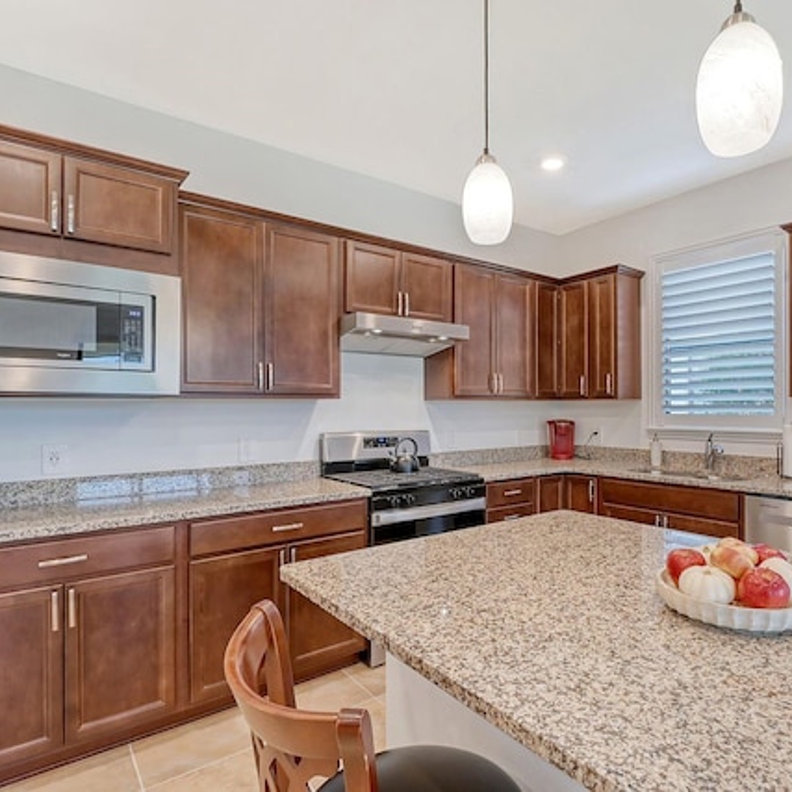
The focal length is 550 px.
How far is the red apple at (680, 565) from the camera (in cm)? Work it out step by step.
Opposite edges: (667, 574), (700, 550)
Physical span ≈ 9.2 cm
Span in pixels = sqrt((700 - 667)^2 + (574 - 550)^2) = 41 px
Depth = focal length * physical span / span in pixels = 550 * 9.2 / 41 = 123.4 cm
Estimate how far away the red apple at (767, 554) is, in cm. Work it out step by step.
Opposite edges: (755, 564), (787, 557)
Physical span ≈ 7.5 cm
Span in pixels = sqrt((787 - 755)^2 + (564 - 557)^2) = 33 px
Depth = focal length * physical span / span in pixels = 550 * 7.5 / 33 = 125.0 cm
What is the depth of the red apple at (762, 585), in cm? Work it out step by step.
Opposite edges: (736, 588), (789, 588)
Physical span ≈ 10.6 cm
Span in pixels = 789 - 736 = 53 px
Depth = focal length * physical span / span in pixels = 550 * 10.6 / 53 = 110.0 cm
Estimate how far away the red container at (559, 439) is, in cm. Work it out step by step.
Opposite edges: (561, 418), (561, 460)
Physical span ≈ 34.0 cm
Span in pixels = 460 - 418 = 42 px
Depth = focal length * physical span / span in pixels = 550 * 34.0 / 42 = 445.2 cm
